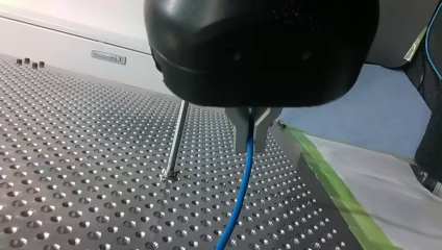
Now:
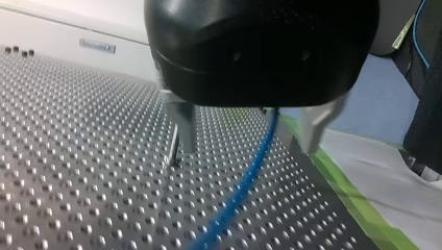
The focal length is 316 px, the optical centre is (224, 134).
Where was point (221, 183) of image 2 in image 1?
[218, 197]
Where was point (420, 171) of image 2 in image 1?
[432, 187]
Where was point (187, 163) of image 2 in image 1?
[185, 175]
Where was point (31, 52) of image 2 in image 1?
[42, 64]
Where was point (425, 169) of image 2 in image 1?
[438, 185]
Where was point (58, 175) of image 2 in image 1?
[53, 186]
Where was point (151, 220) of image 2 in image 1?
[142, 233]
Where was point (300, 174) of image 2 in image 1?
[302, 189]
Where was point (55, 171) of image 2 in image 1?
[50, 181]
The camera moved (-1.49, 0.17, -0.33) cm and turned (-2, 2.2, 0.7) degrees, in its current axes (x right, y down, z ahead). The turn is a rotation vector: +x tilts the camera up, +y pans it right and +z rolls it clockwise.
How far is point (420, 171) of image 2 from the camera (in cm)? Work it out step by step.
In image 1: (432, 187)
Lens distortion: small
With the camera's turn undone = (432, 187) rotated by (2, -2.2, -0.7) degrees = (415, 172)
Disparity in x = 415 - 420 = -5 px, too small to triangulate
Depth ≈ 69.3 cm
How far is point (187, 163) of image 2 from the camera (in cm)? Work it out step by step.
In image 1: (185, 175)
Lens distortion: small
With the camera's turn undone = (185, 175) rotated by (2, -2.2, -0.7) degrees = (173, 165)
Disparity in x = 173 - 187 = -14 px
Pixels from centre = 173 - 224 = -51 px
Depth = (focal length · move right - pixels from centre · move ahead) / disparity = (316 · (-1.49) - (-51) · (-0.33)) / (-14) = (-470.84 - 16.83) / (-14) = -487.67 / (-14) = 34.8 cm
